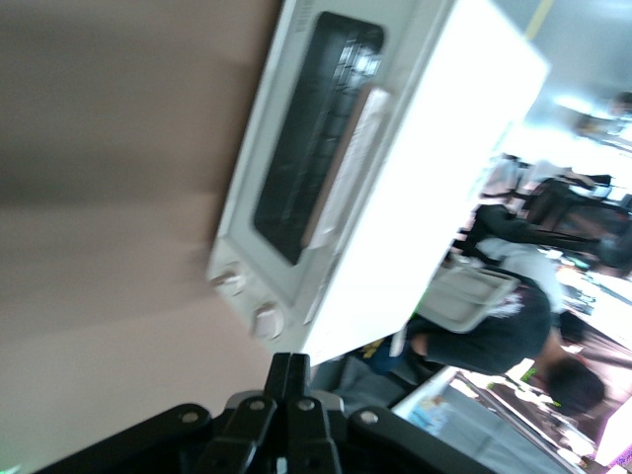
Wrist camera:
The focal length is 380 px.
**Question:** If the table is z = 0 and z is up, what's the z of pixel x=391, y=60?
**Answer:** It's 6.8in up.

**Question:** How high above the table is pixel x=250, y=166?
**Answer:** It's 1.5in up.

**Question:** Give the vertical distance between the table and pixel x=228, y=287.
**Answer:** Its height is 3.2in.

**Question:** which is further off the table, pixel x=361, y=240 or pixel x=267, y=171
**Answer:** Pixel x=361, y=240 is higher.

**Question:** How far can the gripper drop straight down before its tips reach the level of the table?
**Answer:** The tips are 11.8in up.

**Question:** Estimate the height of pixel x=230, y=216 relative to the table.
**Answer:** Its height is 1.3in.

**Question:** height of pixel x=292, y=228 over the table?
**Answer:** It's 4.4in up.

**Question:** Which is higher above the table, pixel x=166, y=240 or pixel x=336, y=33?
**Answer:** It's pixel x=336, y=33.

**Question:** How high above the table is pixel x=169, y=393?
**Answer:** Its height is 0.0in.

